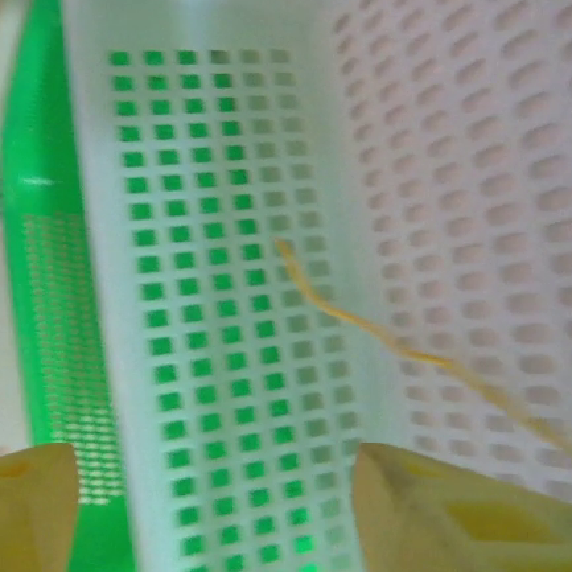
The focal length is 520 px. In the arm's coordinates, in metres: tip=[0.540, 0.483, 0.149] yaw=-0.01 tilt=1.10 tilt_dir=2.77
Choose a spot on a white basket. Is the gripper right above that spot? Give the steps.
White basket: pixel (420, 124)
Spot straight below the gripper: (565, 375)
Gap right in the picture ≈ -0.052 m
Gap up in the picture ≈ 0.076 m
Picture right, in the arm's axes = (cos(yaw), sin(yaw)) = (cos(-0.01), sin(-0.01)) = (1.000, -0.010)
Picture up, in the arm's axes = (-sin(yaw), cos(yaw)) = (0.010, 1.000)
Move = gap right × picture right + gap up × picture up = -0.052 × (1.000, -0.010) + 0.076 × (0.010, 1.000) = (-0.051, 0.077) m
Target = tip + move = (0.540, 0.483) + (-0.051, 0.077) = (0.489, 0.560) m
Distance to move = √((-0.051)² + 0.077²) = 0.092 m
Lined up (within 0.02 m)? 0.092 ≥ 0.02, so no
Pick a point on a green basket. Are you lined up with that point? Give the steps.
Green basket: pixel (62, 363)
Spot straight below the gripper: (565, 375)
Gap right in the picture ≈ -0.337 m
Gap up in the picture ≈ -0.077 m, after correcting for the viewing angle (in raw pixels, the point is above the landing spot)
Picture right, in the arm's axes = (cos(yaw), sin(yaw)) = (cos(-0.01), sin(-0.01)) = (1.000, -0.010)
Picture up, in the arm's axes = (-sin(yaw), cos(yaw)) = (0.010, 1.000)
Move = gap right × picture right + gap up × picture up = -0.337 × (1.000, -0.010) + (-0.077) × (0.010, 1.000) = (-0.338, -0.074) m
Target = tip + move = (0.540, 0.483) + (-0.338, -0.074) = (0.202, 0.409) m
Distance to move = √((-0.338)² + (-0.074)²) = 0.346 m
Lined up (within 0.02 m)? 0.346 ≥ 0.02, so no
